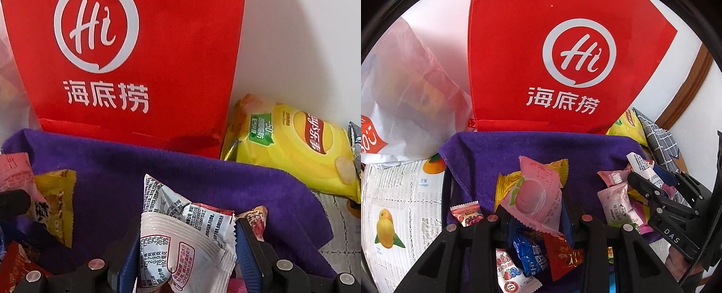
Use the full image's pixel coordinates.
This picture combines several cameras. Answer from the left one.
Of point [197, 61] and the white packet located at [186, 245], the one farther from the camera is point [197, 61].
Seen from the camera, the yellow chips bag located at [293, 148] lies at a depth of 20.8cm.
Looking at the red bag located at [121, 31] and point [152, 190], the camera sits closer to point [152, 190].
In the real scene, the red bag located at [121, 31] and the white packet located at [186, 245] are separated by 14.7cm, point to point.
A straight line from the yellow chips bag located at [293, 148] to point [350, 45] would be 17.6cm long.
